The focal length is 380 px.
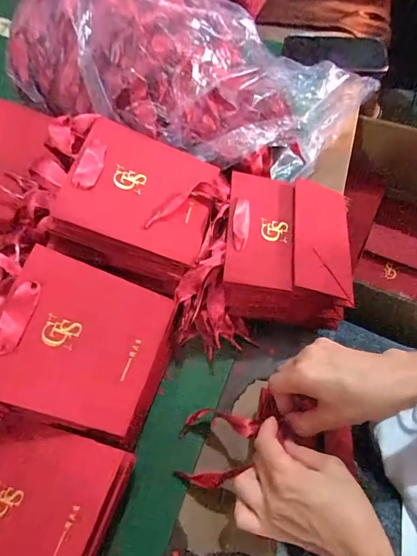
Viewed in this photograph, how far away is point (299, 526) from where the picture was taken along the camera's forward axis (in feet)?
0.887

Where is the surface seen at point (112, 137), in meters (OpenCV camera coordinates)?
(-0.096, -0.143, 0.428)

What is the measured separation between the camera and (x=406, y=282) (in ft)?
2.484

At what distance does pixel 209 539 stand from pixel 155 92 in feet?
1.637

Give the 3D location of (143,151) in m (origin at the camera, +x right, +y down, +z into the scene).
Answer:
(-0.066, -0.133, 0.433)

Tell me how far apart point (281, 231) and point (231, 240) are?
6.0 centimetres

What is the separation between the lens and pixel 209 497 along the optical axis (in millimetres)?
366

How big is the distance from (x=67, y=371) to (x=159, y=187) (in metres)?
0.207

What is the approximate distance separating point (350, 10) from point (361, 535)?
78.6 cm

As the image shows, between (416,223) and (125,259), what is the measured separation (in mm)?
643

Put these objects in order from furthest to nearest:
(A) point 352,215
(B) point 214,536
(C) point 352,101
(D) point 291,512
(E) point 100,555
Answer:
1. (A) point 352,215
2. (C) point 352,101
3. (B) point 214,536
4. (E) point 100,555
5. (D) point 291,512

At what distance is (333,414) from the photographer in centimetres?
30.7

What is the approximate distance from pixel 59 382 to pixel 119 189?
196 mm

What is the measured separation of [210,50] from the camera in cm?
44.5

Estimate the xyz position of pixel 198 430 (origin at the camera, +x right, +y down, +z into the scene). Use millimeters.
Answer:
(-9, 163, 397)

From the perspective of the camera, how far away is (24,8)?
0.575 m

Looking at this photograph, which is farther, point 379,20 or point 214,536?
point 379,20

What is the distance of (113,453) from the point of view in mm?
368

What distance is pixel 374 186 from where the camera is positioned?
0.752 meters

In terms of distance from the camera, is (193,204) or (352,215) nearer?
(193,204)

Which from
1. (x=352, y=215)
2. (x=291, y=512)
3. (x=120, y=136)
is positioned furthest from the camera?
(x=352, y=215)

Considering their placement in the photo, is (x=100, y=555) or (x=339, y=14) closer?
(x=100, y=555)

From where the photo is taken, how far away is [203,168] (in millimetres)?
463
